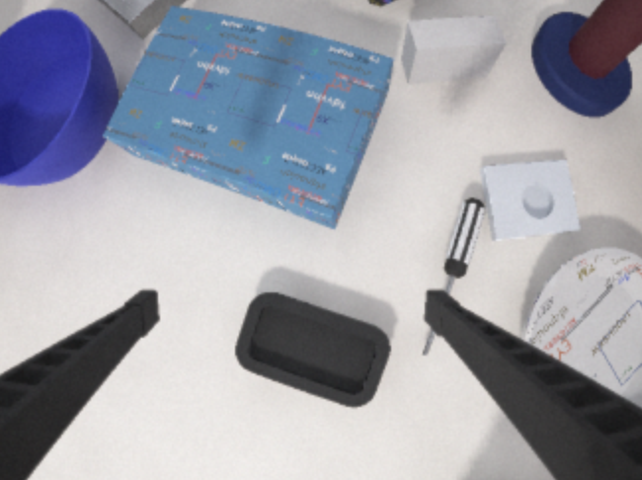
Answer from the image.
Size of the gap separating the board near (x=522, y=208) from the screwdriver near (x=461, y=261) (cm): 0.4
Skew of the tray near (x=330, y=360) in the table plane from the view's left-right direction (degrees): 18
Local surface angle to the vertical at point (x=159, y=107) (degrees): 90
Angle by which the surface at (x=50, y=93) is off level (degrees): 0
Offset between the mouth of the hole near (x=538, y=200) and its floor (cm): 0.8
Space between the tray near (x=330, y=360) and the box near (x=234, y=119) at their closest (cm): 5.2
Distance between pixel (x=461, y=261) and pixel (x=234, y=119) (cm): 16.8
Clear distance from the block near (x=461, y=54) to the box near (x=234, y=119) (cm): 1.6
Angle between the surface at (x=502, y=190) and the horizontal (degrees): 0
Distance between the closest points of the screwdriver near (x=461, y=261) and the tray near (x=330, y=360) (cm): 2.2
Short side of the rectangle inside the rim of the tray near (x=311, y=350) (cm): 3.7
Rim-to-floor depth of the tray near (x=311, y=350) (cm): 0.8
